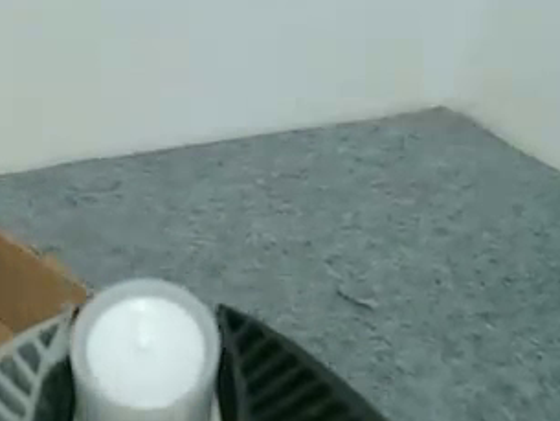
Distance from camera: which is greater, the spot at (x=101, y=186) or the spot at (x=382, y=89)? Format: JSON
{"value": "spot at (x=382, y=89)"}
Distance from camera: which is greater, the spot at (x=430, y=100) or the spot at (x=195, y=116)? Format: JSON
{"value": "spot at (x=430, y=100)"}
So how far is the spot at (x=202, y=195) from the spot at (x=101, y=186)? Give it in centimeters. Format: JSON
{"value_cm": 8.1}
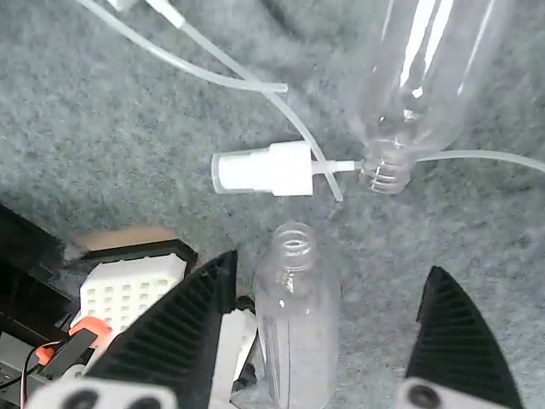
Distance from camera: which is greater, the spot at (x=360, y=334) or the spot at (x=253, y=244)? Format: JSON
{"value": "spot at (x=360, y=334)"}
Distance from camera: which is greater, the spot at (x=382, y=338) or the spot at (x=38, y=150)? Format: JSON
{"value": "spot at (x=382, y=338)"}
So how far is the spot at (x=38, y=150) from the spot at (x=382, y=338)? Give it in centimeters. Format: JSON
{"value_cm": 21.4}
